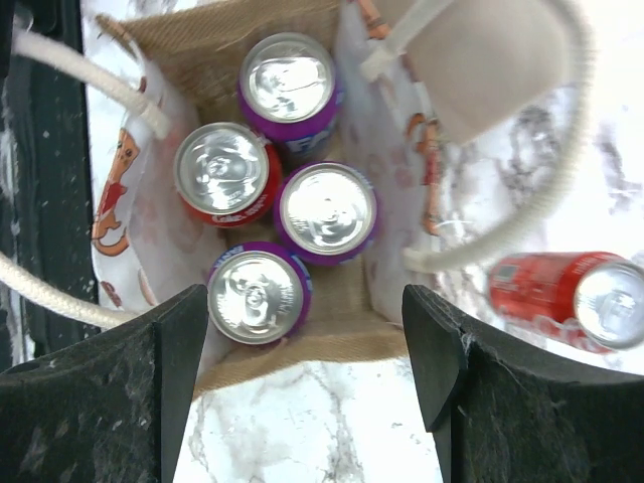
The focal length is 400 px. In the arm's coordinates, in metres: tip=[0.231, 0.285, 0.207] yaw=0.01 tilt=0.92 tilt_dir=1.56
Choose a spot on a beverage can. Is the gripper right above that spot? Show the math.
Beverage can: pixel (260, 289)
Going straight down, the gripper lands at: (305, 280)
Error right in the image ≈ -0.026 m
Error up in the image ≈ -0.005 m
Image right, in the arm's axes = (cos(yaw), sin(yaw)) = (cos(0.01), sin(0.01)) = (1.000, 0.010)
Image up, in the arm's axes = (-sin(yaw), cos(yaw)) = (-0.010, 1.000)
Move = error right * image right + error up * image up = -0.026 * (1.000, 0.010) + (-0.005) * (-0.010, 1.000) = (-0.026, -0.005) m
Goal = tip + move = (0.231, 0.285) + (-0.026, -0.005) = (0.205, 0.280) m
Length of the move = sqrt((-0.026)^2 + (-0.005)^2) = 0.026 m
Lined up (within 0.02 m)? 0.026 >= 0.02, so no
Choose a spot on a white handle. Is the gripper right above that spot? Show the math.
White handle: pixel (499, 240)
Going straight down, the gripper lands at: (305, 280)
Error right in the image ≈ 0.072 m
Error up in the image ≈ 0.018 m
Image right, in the arm's axes = (cos(yaw), sin(yaw)) = (cos(0.01), sin(0.01)) = (1.000, 0.010)
Image up, in the arm's axes = (-sin(yaw), cos(yaw)) = (-0.010, 1.000)
Move = error right * image right + error up * image up = 0.072 * (1.000, 0.010) + 0.018 * (-0.010, 1.000) = (0.072, 0.019) m
Goal = tip + move = (0.231, 0.285) + (0.072, 0.019) = (0.303, 0.304) m
Length of the move = sqrt(0.072^2 + 0.019^2) = 0.074 m
Lined up (within 0.02 m)? 0.074 >= 0.02, so no
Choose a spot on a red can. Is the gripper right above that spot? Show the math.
Red can: pixel (580, 299)
Going straight down, the gripper lands at: (305, 280)
Error right in the image ≈ 0.165 m
Error up in the image ≈ -0.014 m
Image right, in the arm's axes = (cos(yaw), sin(yaw)) = (cos(0.01), sin(0.01)) = (1.000, 0.010)
Image up, in the arm's axes = (-sin(yaw), cos(yaw)) = (-0.010, 1.000)
Move = error right * image right + error up * image up = 0.165 * (1.000, 0.010) + (-0.014) * (-0.010, 1.000) = (0.165, -0.012) m
Goal = tip + move = (0.231, 0.285) + (0.165, -0.012) = (0.396, 0.273) m
Length of the move = sqrt(0.165^2 + (-0.012)^2) = 0.165 m
Lined up (within 0.02 m)? 0.165 >= 0.02, so no
